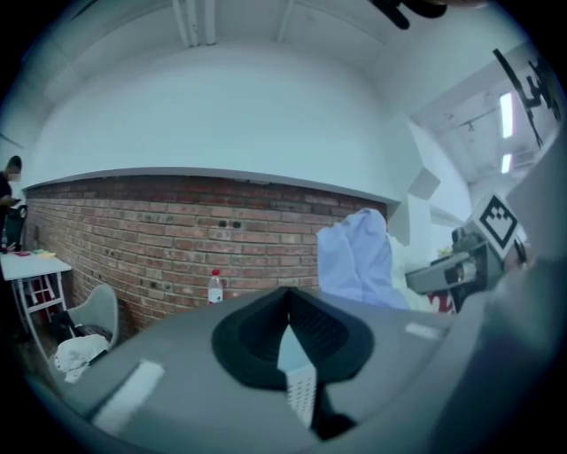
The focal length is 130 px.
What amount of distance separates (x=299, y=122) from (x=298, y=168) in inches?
11.49

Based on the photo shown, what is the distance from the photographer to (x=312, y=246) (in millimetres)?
728

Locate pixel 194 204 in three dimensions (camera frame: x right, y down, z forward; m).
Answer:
(-0.450, -0.088, 0.596)

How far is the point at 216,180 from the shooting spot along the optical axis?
0.63 metres

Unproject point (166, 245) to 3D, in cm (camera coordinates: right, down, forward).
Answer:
(-59.5, 11.8, 54.2)

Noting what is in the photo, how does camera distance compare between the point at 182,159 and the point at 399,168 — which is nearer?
the point at 182,159

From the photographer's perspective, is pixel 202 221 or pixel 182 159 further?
pixel 202 221

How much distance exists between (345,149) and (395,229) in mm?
677

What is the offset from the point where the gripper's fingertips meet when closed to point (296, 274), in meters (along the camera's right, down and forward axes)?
(0.058, 0.231, 0.581)

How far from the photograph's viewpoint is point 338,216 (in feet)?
2.58

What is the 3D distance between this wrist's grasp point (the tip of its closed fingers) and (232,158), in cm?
57.7

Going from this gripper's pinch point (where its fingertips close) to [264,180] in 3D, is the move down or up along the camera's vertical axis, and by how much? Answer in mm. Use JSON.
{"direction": "up", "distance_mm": 254}

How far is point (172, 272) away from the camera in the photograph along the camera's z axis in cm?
53.6

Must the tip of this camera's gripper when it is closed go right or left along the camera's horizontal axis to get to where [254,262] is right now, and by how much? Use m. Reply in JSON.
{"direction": "left", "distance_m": 0.156}

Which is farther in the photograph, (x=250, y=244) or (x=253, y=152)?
(x=250, y=244)

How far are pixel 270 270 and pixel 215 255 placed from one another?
283mm

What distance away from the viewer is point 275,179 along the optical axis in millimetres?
615

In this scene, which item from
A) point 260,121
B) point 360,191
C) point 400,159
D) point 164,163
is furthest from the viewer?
point 400,159

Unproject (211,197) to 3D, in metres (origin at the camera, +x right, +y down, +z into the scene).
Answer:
(-0.367, -0.124, 0.621)

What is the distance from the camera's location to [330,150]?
2.136 feet

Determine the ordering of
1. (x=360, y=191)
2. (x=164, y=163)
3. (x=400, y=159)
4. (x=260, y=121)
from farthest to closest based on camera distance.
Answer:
(x=400, y=159) > (x=360, y=191) > (x=260, y=121) > (x=164, y=163)

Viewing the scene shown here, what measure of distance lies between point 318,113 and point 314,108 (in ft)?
0.13

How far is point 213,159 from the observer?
0.51 m

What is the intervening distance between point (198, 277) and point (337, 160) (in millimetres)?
943

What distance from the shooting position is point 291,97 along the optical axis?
2.081ft

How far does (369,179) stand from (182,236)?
107.8 centimetres

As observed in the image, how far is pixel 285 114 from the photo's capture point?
0.61 meters
